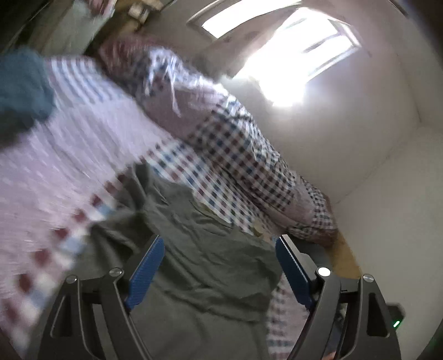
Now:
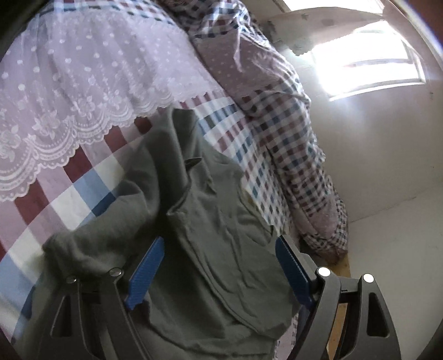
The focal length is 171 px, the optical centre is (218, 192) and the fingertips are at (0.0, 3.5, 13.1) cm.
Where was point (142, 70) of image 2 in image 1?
[111, 145]
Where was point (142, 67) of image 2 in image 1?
[111, 143]
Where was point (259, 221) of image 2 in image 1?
[216, 220]
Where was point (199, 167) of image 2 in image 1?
[154, 193]
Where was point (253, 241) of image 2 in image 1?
[211, 233]
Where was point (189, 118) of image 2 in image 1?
[146, 168]
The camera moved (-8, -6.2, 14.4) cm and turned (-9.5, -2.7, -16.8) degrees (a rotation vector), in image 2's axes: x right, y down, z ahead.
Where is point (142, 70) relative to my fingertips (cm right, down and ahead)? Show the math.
Match in image 1: (111, 145)
Lens distortion: too large to triangulate
Estimated depth ≈ 17.2 cm
Right of the camera ≈ -10.5 cm
Down from the camera ≈ -16.8 cm
From the fingertips = (right, down, depth) − fingertips = (-10.5, -16.8, 17.2) − (0.0, 3.5, 13.1) = (-10.5, -20.3, 4.1) cm
Between the fingers? no
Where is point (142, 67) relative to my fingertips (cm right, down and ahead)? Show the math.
Match in image 1: (111, 143)
Lens distortion: too large to triangulate
Estimated depth ≈ 17.3 cm
Right of the camera ≈ -10.5 cm
Down from the camera ≈ -17.4 cm
From the fingertips = (right, down, depth) − fingertips = (-10.5, -17.4, 17.3) − (0.0, 3.5, 13.1) = (-10.5, -20.9, 4.2) cm
Between the fingers? no
